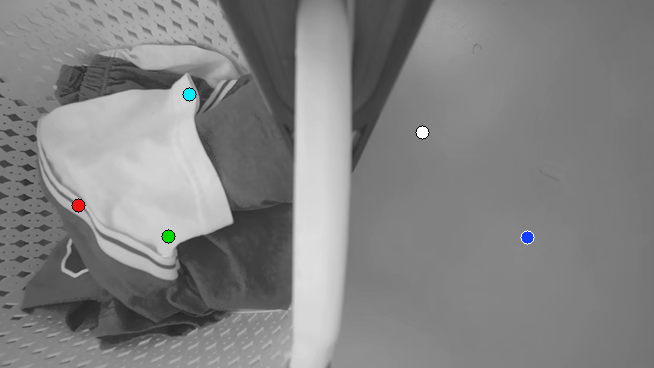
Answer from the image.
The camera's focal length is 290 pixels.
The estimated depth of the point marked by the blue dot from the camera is 24.7 centimetres.
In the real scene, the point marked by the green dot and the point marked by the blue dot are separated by 27.9 centimetres, point to point.
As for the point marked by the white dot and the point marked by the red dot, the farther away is the point marked by the white dot.
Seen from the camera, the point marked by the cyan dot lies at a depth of 17.4 centimetres.
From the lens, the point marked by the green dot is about 15.2 centimetres away.
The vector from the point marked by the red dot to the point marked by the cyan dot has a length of 9.3 centimetres.
